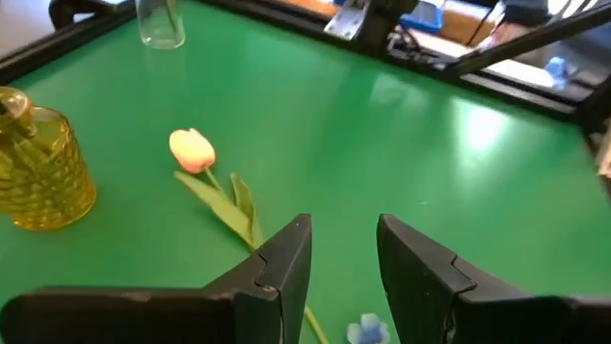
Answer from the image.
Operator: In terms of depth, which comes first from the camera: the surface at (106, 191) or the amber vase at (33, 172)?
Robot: The amber vase at (33, 172).
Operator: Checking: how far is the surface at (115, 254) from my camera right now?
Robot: About 0.247 m.
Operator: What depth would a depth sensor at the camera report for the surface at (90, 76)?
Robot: About 0.377 m.
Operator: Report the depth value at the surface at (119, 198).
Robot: About 0.280 m.
